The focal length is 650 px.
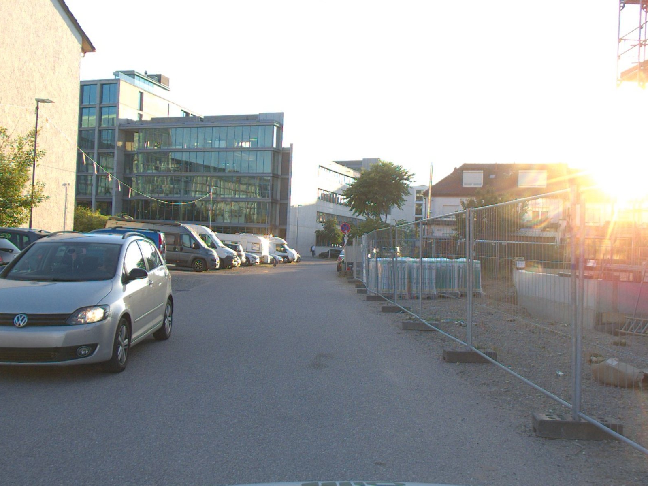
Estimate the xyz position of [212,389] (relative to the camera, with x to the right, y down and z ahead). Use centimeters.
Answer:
(-118, 149, 696)

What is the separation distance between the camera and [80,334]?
7.21m

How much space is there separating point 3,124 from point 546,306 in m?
20.8

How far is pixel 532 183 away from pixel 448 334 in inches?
1797

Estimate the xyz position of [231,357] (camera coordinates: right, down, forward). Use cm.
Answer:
(-125, 147, 883)

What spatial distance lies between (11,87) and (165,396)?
22927 millimetres

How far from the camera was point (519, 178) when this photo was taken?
5444cm

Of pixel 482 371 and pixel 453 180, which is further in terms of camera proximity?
pixel 453 180

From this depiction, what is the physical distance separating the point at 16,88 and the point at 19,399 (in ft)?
74.5

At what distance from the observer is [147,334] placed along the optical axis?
8632 millimetres

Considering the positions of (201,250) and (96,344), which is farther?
(201,250)

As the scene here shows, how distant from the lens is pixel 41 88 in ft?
89.3

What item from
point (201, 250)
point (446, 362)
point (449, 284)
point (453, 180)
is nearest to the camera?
point (446, 362)

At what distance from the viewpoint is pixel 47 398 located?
6390 millimetres

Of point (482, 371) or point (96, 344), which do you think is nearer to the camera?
point (96, 344)

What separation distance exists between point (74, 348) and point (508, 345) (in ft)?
21.1

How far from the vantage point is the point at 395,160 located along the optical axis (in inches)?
1524

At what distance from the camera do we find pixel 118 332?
24.7 ft

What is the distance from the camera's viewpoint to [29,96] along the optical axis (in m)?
26.5

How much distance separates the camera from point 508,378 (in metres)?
7.78

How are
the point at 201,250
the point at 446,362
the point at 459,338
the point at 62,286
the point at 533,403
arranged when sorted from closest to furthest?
the point at 533,403 < the point at 62,286 < the point at 446,362 < the point at 459,338 < the point at 201,250

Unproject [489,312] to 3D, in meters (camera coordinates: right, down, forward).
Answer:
(4.10, 1.63, 16.20)

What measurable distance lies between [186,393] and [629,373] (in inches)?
187
